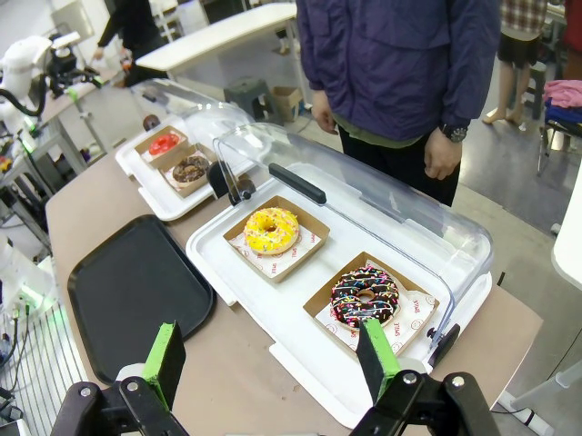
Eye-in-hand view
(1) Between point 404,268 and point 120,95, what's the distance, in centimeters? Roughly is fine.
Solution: around 422cm
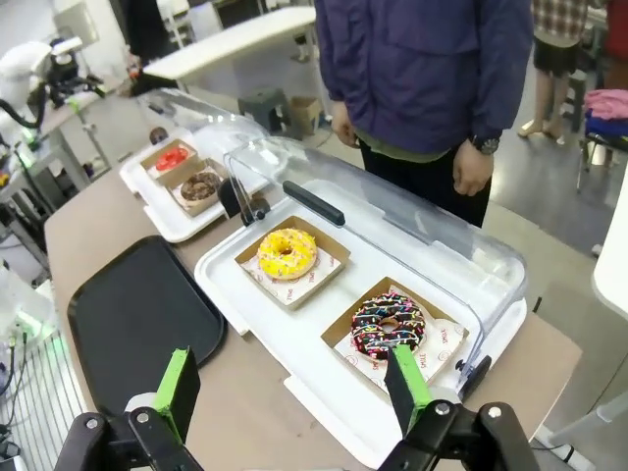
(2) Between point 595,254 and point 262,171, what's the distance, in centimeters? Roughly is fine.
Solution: around 169cm
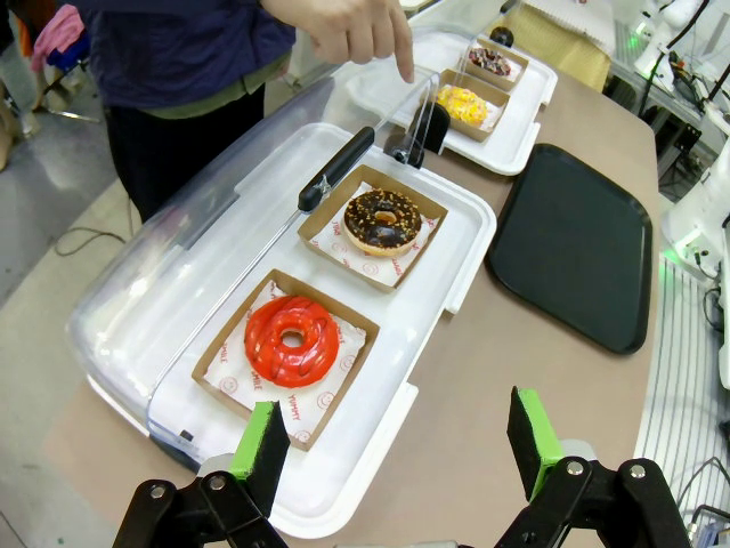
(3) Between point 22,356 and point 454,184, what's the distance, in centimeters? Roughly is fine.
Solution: around 168cm
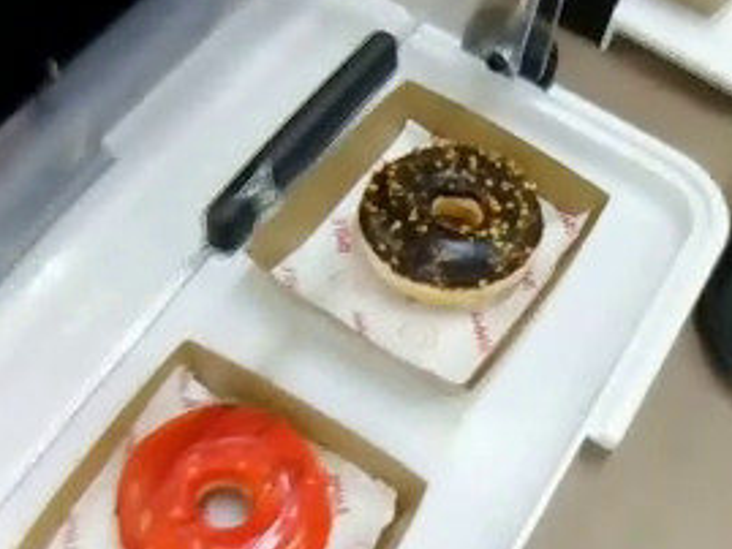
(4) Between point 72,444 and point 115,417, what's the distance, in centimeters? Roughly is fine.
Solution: around 3cm
